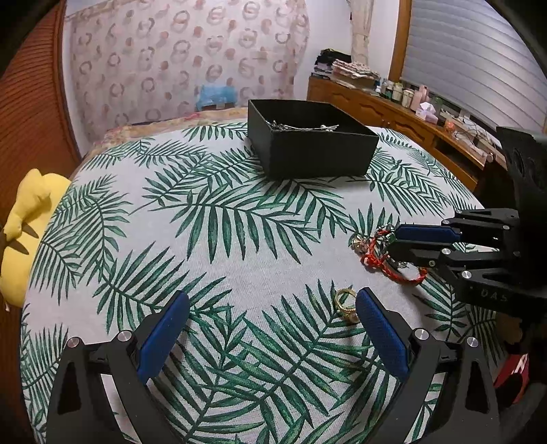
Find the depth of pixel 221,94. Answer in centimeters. About 162.0 centimetres.
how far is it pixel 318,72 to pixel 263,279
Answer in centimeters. About 234.5 centimetres apart.
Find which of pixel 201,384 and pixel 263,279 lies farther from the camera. My answer is pixel 263,279.
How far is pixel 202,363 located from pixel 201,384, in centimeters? It's about 1.3 centimetres.
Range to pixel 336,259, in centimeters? The camera is 15.5 centimetres from pixel 336,259.
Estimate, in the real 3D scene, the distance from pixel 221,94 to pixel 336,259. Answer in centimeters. Looks like 203.8 centimetres.
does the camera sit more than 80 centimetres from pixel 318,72 Yep.
